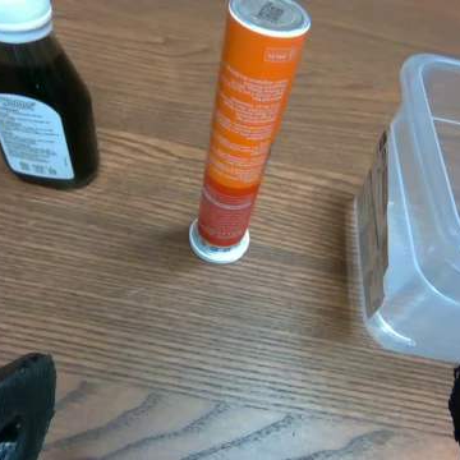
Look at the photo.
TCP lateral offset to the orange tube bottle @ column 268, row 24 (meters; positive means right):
0.006
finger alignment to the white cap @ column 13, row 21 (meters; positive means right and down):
(-0.094, -0.075)
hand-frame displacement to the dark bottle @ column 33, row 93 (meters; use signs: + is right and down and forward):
(-0.099, -0.046, 0.125)
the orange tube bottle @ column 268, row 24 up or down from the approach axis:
up
